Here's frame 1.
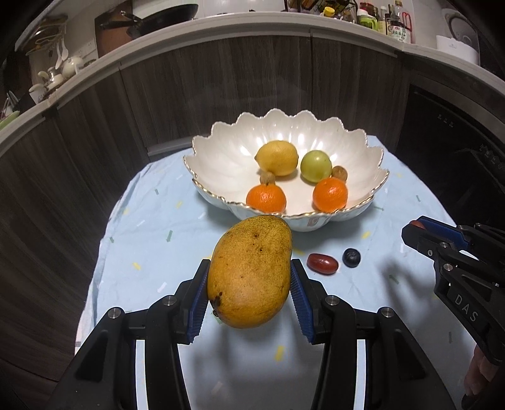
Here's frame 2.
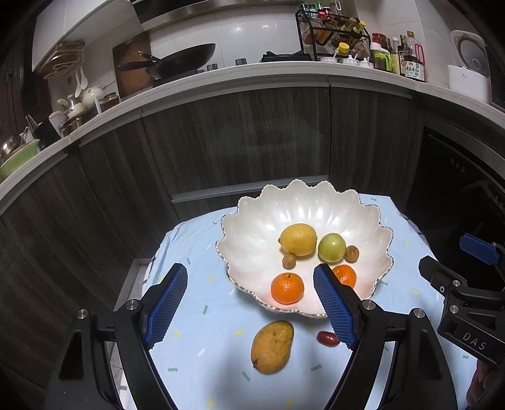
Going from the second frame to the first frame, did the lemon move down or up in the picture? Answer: Up
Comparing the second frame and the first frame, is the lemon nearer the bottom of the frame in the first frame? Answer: No
